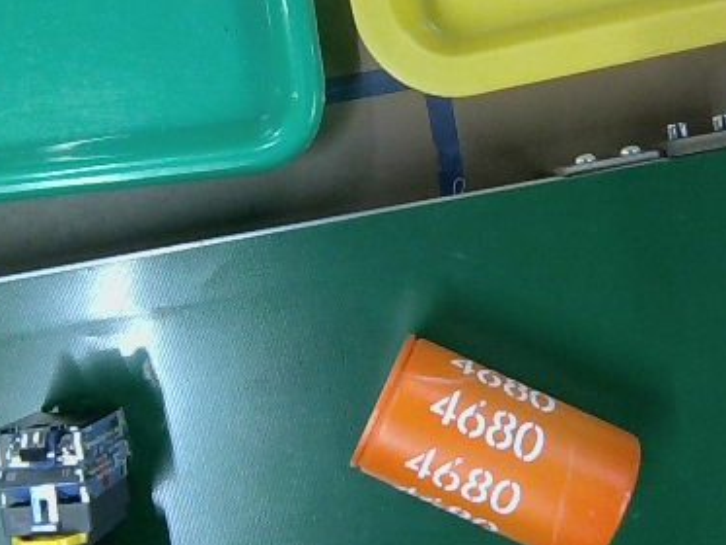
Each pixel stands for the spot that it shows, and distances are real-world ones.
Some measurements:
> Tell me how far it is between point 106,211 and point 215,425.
11.3cm
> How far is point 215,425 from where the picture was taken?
31.0cm
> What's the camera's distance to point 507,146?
35.4cm
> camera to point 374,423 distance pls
27.7cm
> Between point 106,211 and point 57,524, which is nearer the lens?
Point 57,524
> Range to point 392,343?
29.9cm
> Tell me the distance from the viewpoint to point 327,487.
30.8cm
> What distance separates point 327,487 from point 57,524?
8.6cm
